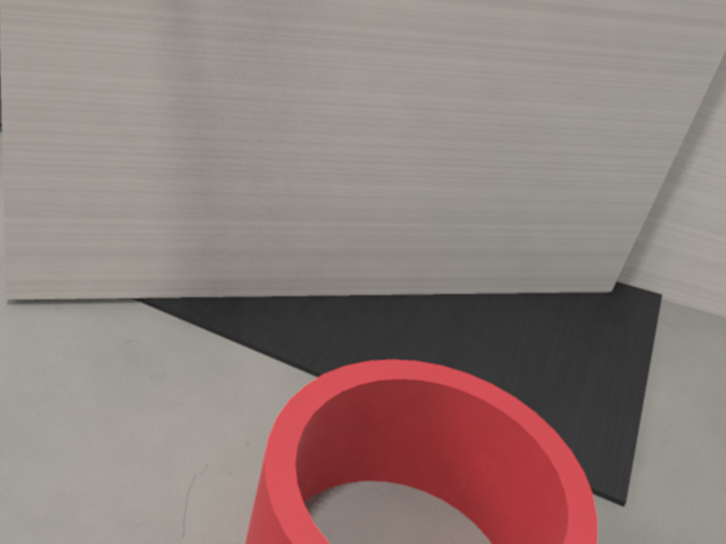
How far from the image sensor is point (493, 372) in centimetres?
36.7

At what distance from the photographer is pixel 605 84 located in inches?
13.88

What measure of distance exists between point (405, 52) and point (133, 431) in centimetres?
15.6

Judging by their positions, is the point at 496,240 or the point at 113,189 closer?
the point at 113,189

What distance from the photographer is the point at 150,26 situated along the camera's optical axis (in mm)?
291

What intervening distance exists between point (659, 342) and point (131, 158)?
0.236 meters

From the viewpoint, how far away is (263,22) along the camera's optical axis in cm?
30.0

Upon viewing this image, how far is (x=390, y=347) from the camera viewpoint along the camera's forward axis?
36.6 centimetres

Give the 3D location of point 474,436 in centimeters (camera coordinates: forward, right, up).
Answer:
(29.4, 3.5, -5.1)

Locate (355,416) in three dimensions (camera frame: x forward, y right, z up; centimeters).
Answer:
(28.9, -0.2, -4.4)

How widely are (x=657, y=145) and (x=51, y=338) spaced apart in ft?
0.801

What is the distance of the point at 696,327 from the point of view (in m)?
0.425

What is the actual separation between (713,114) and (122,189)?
234mm

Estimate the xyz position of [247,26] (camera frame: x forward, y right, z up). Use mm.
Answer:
(300, -37, 78)

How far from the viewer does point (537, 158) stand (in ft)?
1.202

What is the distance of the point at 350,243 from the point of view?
36.8 centimetres

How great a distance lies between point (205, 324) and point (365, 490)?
0.297 feet

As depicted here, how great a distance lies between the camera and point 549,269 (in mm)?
408

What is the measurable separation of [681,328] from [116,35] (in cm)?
27.2
